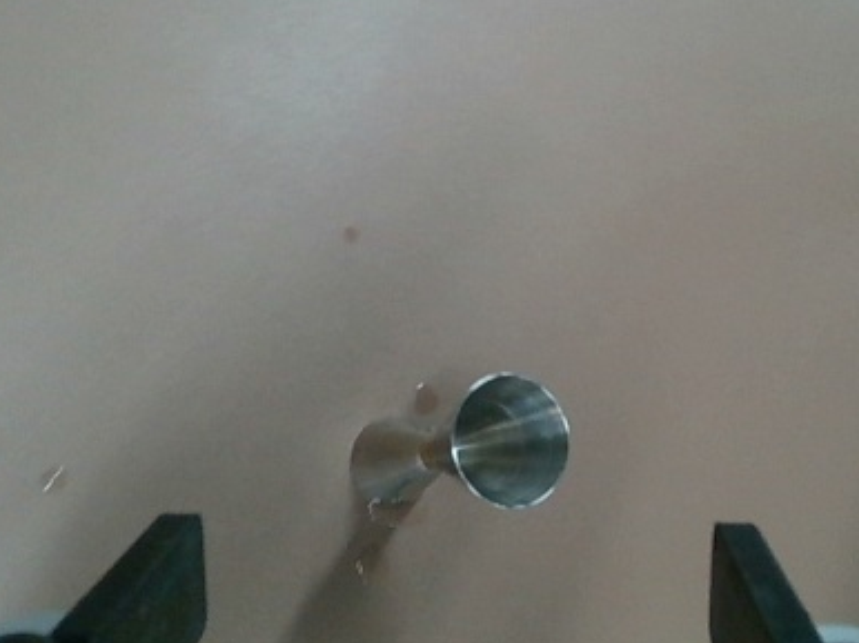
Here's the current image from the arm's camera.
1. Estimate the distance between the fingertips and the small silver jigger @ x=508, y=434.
It measures 0.16 meters.
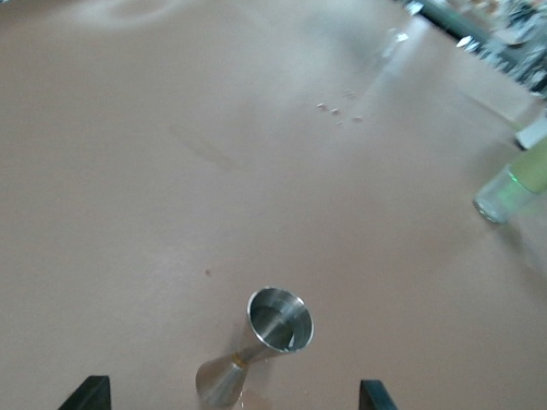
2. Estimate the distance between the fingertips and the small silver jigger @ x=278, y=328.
It measures 0.14 meters.
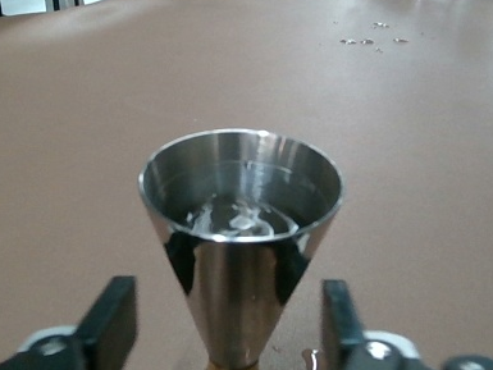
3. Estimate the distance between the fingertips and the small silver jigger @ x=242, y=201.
It measures 0.05 meters.
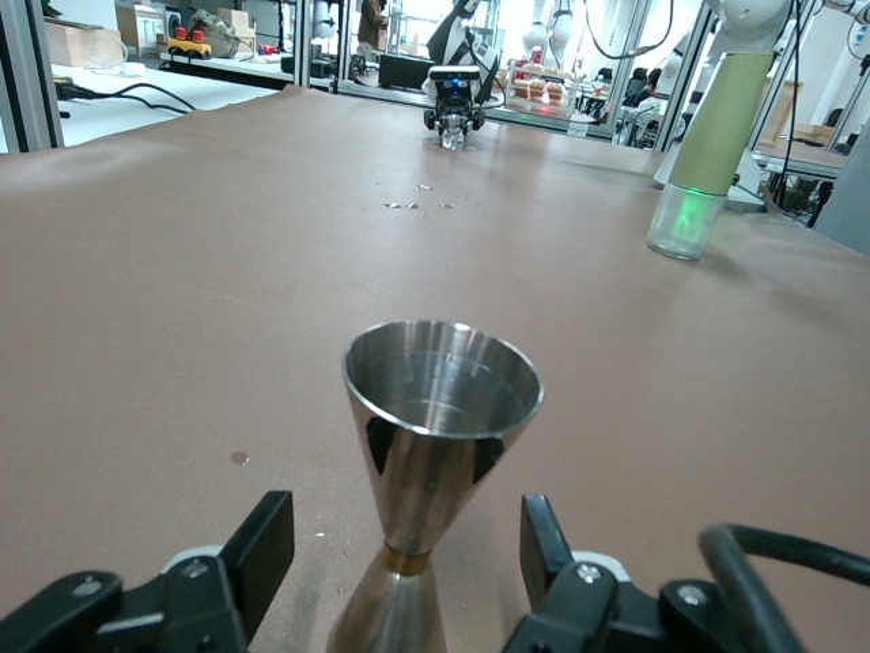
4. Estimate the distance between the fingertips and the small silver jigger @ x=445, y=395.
It measures 0.05 meters.
